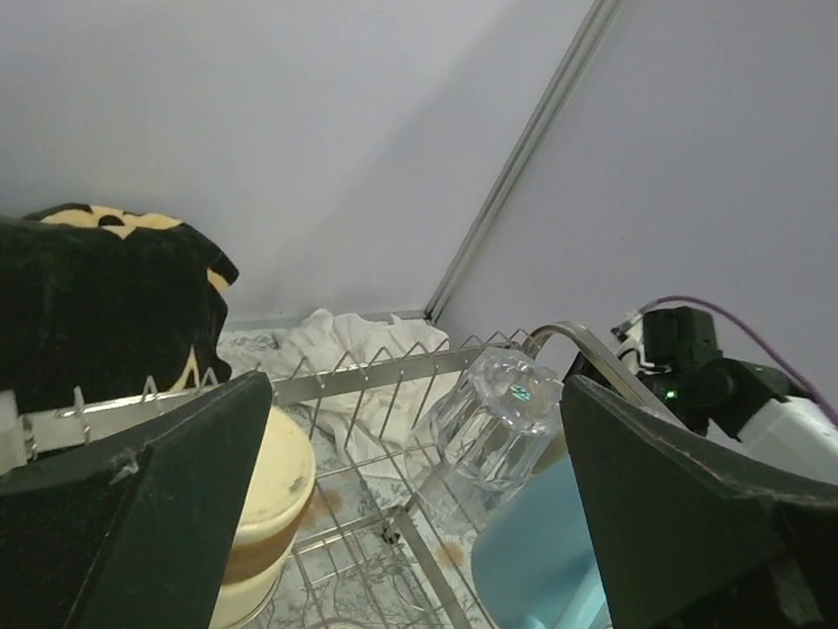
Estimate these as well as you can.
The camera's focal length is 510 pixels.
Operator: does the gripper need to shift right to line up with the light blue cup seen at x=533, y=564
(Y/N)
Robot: Y
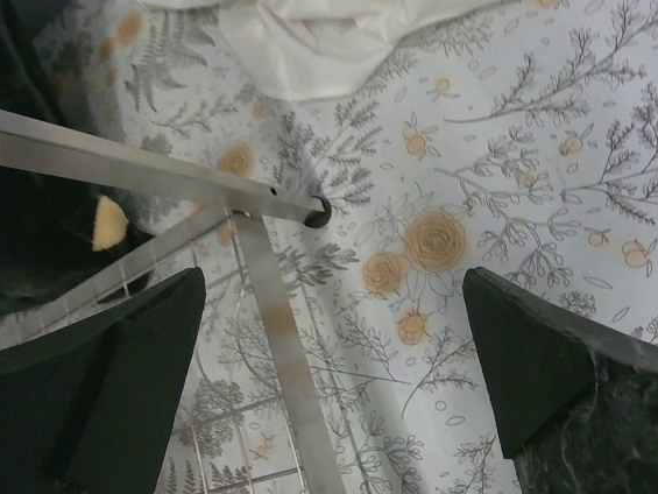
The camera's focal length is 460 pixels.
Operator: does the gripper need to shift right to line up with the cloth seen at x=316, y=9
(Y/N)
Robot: N
